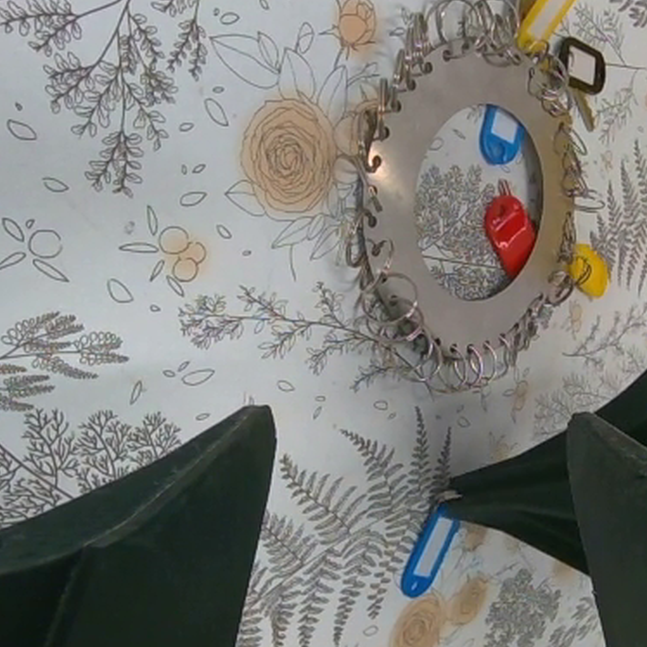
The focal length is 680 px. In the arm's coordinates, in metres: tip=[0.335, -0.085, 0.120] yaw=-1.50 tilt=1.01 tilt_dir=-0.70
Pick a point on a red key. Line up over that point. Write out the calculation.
Red key: pixel (509, 229)
Spot straight below the gripper: (181, 348)
Gap right in the picture: about 0.166 m
Gap up in the picture: about 0.031 m
Picture right, in the arm's axes = (cos(yaw), sin(yaw)) = (cos(-1.50), sin(-1.50)) = (0.071, -0.997)
Picture up, in the arm's axes = (-sin(yaw), cos(yaw)) = (0.997, 0.071)
Move = gap right * picture right + gap up * picture up = 0.166 * (0.071, -0.997) + 0.031 * (0.997, 0.071) = (0.043, -0.163) m
Goal = tip + move = (0.335, -0.085) + (0.043, -0.163) = (0.378, -0.248) m
Distance to move = sqrt(0.043^2 + (-0.163)^2) = 0.169 m
Lined up before moving (within 0.02 m)? 0.169 >= 0.02, so no
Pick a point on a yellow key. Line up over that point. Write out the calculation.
Yellow key: pixel (589, 263)
Spot straight below the gripper: (181, 348)
Gap right in the picture: about 0.234 m
Gap up in the picture: about 0.010 m
Picture right, in the arm's axes = (cos(yaw), sin(yaw)) = (cos(-1.50), sin(-1.50)) = (0.071, -0.997)
Picture up, in the arm's axes = (-sin(yaw), cos(yaw)) = (0.997, 0.071)
Move = gap right * picture right + gap up * picture up = 0.234 * (0.071, -0.997) + 0.010 * (0.997, 0.071) = (0.027, -0.233) m
Goal = tip + move = (0.335, -0.085) + (0.027, -0.233) = (0.362, -0.318) m
Distance to move = sqrt(0.027^2 + (-0.233)^2) = 0.235 m
Lined up before moving (within 0.02 m)? 0.235 >= 0.02, so no
